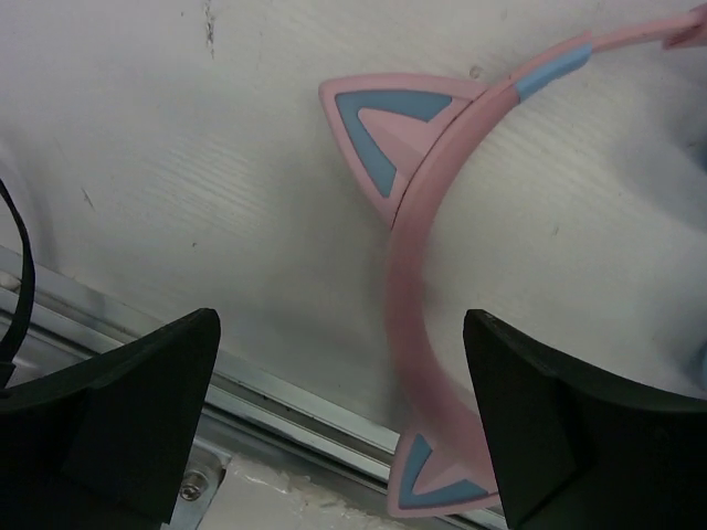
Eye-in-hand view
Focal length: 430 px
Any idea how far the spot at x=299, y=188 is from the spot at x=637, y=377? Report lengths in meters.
0.172 m.
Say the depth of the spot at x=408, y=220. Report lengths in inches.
5.9 in.
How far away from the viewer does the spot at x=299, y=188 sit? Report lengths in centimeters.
17.2 cm.
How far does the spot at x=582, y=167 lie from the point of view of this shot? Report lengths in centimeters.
16.9 cm.
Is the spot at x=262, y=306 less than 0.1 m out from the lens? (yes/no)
No.
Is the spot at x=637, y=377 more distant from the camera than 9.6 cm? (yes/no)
Yes.
